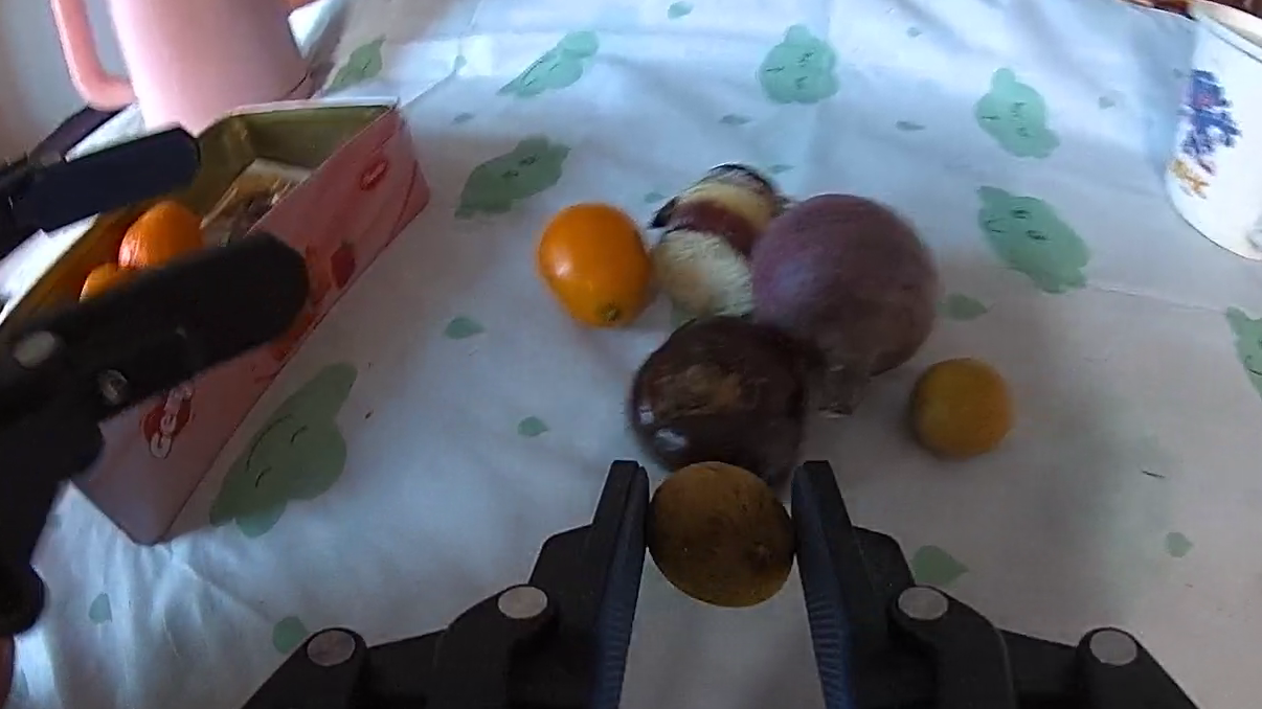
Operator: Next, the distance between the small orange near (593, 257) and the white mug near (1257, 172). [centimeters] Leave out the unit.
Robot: 26.8
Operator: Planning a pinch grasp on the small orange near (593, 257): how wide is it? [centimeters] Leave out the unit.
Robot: 3.2
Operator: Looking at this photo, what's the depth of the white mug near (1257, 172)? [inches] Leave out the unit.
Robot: 7.7
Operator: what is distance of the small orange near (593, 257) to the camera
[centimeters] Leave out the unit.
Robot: 18.4
